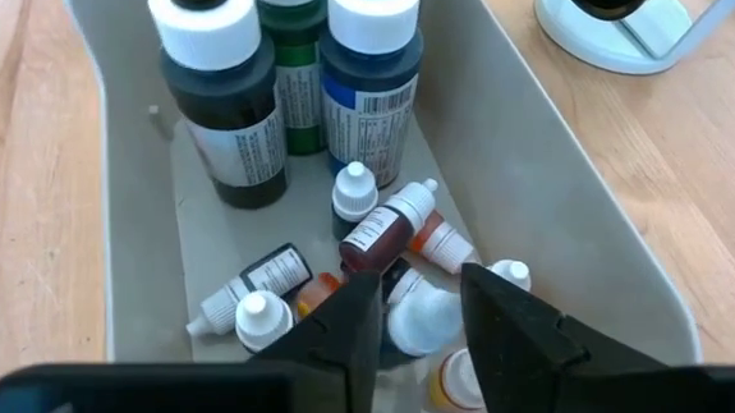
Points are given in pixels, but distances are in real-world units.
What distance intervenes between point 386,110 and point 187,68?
0.208 feet

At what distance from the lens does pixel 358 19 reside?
0.392 feet

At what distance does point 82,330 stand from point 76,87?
131mm

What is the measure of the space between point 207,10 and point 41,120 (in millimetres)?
153

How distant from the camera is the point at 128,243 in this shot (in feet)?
0.436

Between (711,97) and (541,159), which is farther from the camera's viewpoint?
(711,97)

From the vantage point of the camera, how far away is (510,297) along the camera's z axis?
83 millimetres

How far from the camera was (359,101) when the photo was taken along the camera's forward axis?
141mm

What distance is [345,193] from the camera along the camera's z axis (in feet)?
0.493

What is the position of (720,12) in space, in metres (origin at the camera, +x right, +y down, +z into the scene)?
(0.185, -0.102, 0.211)

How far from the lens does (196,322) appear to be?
0.154 m

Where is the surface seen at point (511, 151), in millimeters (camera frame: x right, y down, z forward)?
(52, -20, 149)

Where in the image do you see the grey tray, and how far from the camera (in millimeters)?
(598, 219), 115 millimeters

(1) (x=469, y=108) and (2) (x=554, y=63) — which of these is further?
(2) (x=554, y=63)

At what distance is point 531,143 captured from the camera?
138 mm

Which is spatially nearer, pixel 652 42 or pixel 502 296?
pixel 502 296

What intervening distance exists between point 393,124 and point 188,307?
0.108 meters

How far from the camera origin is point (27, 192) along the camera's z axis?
0.625 feet
